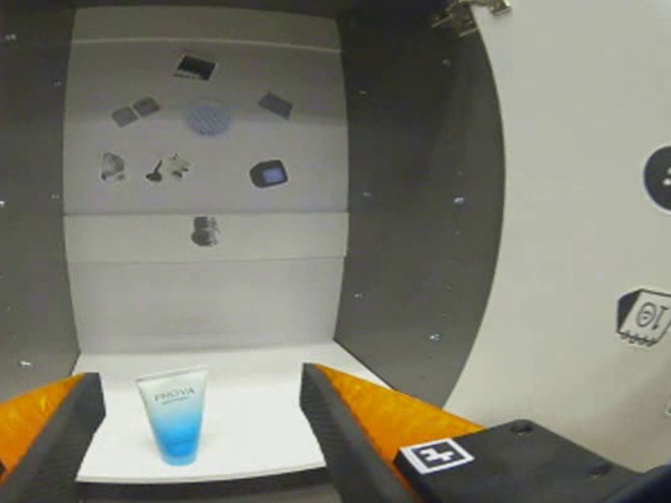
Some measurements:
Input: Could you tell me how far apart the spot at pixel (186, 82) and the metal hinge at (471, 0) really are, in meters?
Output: 0.361 m
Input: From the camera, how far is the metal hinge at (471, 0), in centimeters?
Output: 27.7 cm
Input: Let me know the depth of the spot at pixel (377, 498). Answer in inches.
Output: 3.4 in
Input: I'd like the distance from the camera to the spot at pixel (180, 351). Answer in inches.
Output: 20.3 in
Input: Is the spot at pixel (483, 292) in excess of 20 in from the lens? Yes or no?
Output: No
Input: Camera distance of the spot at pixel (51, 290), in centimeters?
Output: 34.7 cm
